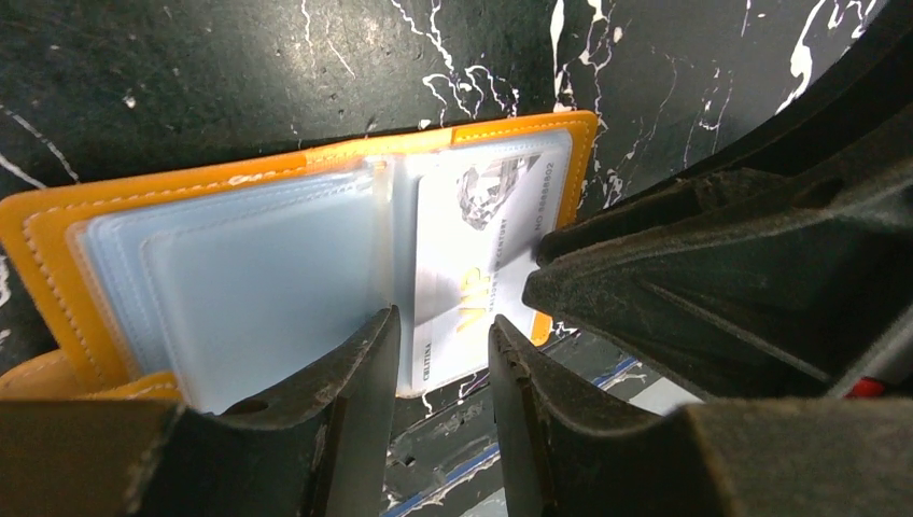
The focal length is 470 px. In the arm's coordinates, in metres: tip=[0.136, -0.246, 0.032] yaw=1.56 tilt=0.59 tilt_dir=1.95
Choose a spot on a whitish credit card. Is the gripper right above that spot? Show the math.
Whitish credit card: at (474, 248)
Going straight down, the gripper lands at: (429, 305)
Gap right in the image ≈ 0.017 m
Gap up in the image ≈ 0.017 m
Image right, in the arm's axes = (cos(yaw), sin(yaw)) = (cos(1.56), sin(1.56)) = (0.011, 1.000)
Image up, in the arm's axes = (-sin(yaw), cos(yaw)) = (-1.000, 0.011)
Move = gap right × image right + gap up × image up = 0.017 × (0.011, 1.000) + 0.017 × (-1.000, 0.011) = (-0.017, 0.017) m
Goal = tip + move = (0.136, -0.246) + (-0.017, 0.017) = (0.119, -0.229) m
Distance to move = √((-0.017)² + 0.017²) = 0.024 m
Lined up (within 0.02 m)? 0.024 ≥ 0.02, so no
